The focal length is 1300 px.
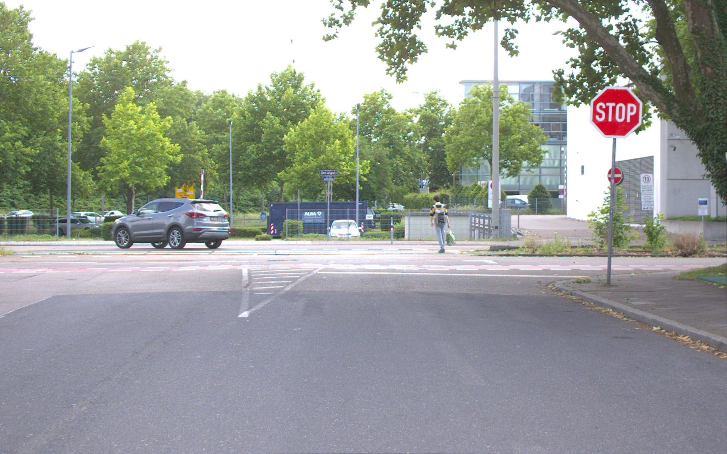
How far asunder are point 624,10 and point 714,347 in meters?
14.8

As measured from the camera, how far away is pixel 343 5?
1126 inches

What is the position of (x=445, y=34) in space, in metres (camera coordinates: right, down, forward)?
(1.83, -4.07, 28.20)

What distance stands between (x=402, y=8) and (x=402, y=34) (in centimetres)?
60

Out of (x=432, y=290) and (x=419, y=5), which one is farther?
(x=419, y=5)

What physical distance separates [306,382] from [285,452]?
2.81 meters

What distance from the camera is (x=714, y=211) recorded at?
54.3m

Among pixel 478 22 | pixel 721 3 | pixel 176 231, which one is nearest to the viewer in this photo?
pixel 721 3

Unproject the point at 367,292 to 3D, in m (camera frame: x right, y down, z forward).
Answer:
(0.10, 1.14, 21.12)

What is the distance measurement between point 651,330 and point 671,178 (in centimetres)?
4605

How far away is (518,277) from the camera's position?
26526mm

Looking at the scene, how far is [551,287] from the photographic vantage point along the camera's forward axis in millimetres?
24004

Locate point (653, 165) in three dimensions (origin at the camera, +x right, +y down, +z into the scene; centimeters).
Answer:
(1457, -282, 6464)

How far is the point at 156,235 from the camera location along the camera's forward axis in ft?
146

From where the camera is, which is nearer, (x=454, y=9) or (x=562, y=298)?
(x=562, y=298)

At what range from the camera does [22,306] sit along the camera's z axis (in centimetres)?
1897

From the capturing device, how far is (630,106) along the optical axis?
22685 mm

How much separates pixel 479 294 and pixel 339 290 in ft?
7.72

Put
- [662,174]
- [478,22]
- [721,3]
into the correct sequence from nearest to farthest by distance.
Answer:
[721,3], [478,22], [662,174]

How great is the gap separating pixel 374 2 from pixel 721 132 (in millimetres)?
7193

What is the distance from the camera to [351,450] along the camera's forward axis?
26.3 ft

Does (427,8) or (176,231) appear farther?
(176,231)

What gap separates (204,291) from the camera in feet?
70.0
